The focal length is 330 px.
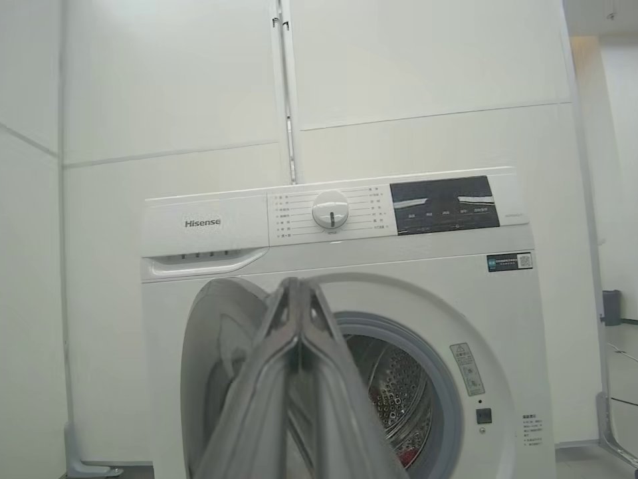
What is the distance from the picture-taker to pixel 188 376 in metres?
0.415

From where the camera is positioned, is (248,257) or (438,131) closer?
(248,257)

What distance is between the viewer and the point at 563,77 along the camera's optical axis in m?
0.957

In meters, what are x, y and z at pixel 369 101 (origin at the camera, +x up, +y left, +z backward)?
(0.411, -0.150, -0.963)

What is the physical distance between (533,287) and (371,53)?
82.1cm

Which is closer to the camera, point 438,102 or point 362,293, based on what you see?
point 362,293

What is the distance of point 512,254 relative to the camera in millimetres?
455

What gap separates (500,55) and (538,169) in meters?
0.361

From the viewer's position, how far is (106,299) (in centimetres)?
94.1

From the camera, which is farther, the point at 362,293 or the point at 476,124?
the point at 476,124

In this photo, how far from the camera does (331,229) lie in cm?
45.3

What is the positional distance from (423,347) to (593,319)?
2.911ft

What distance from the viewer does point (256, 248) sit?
0.450 m

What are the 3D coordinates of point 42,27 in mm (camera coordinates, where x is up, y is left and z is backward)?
(651, 846, -895)

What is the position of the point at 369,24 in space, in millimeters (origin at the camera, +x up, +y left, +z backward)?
(656, -153, -968)

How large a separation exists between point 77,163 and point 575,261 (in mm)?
1580

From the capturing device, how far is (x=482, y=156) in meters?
0.978

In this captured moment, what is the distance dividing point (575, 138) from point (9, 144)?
1.603 m

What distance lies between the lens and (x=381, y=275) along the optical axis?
1.473 feet

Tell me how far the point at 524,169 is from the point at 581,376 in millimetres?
656

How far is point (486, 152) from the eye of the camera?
3.203ft
